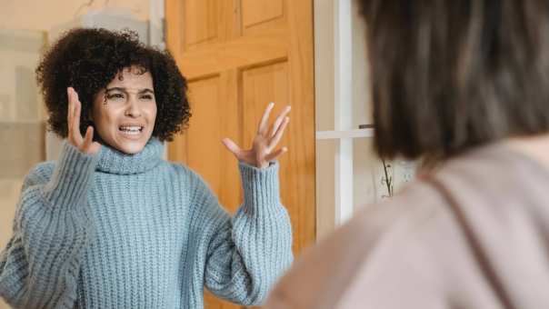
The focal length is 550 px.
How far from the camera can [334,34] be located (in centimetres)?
140

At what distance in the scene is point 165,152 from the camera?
205 cm

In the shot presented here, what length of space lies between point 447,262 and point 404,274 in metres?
0.03

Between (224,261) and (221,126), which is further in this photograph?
(221,126)

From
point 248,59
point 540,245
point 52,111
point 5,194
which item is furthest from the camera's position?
point 5,194

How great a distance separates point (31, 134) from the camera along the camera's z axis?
2.19m

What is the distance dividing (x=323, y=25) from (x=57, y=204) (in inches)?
31.3

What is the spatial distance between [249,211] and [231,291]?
188mm

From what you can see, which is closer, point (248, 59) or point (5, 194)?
point (248, 59)

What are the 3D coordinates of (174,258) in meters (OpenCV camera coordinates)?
(-0.23, 0.24, 1.25)

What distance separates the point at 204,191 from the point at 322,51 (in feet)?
1.58

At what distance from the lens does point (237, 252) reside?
4.00 ft

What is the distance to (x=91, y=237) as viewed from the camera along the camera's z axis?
1153 millimetres

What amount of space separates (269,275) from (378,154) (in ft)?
2.74

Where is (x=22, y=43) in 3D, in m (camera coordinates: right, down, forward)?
(-0.99, -0.44, 2.17)

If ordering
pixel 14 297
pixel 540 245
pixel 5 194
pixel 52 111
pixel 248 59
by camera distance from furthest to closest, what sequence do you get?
pixel 5 194
pixel 248 59
pixel 52 111
pixel 14 297
pixel 540 245

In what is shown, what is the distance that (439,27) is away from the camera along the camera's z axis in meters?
0.37

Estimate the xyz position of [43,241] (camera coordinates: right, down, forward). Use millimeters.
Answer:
(-457, 171, 1088)

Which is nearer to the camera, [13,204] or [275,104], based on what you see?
[275,104]

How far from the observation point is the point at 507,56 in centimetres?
36

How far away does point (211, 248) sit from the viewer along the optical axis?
1283mm

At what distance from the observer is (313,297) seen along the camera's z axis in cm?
37

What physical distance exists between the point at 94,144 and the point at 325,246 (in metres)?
0.85
